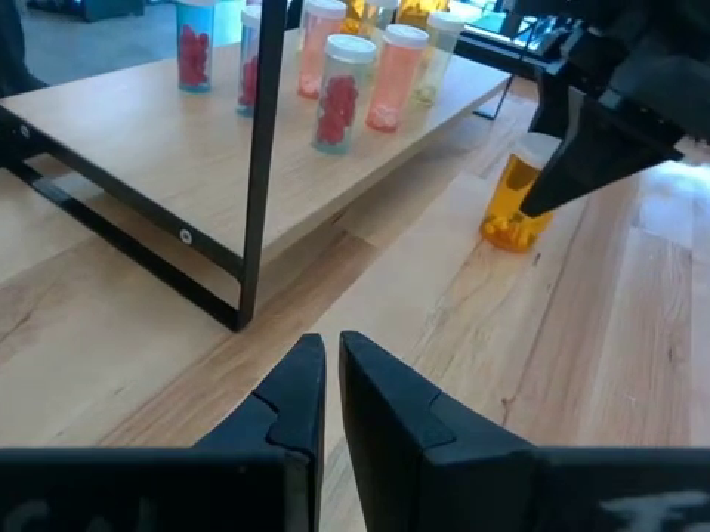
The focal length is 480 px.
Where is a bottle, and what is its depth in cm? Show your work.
Position in the image: (351, 50)
Endpoints: (336, 152), (352, 35)
Span in pixels = sqrt((352 - 336)^2 + (152 - 35)^2) = 118 px
True span ≈ 6.2 cm
Depth = focal length * true span / span in pixels = 480 * 6.2 / 118 = 25.2 cm
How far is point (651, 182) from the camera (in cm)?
42.9
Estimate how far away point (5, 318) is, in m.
0.212
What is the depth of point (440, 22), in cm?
33.0
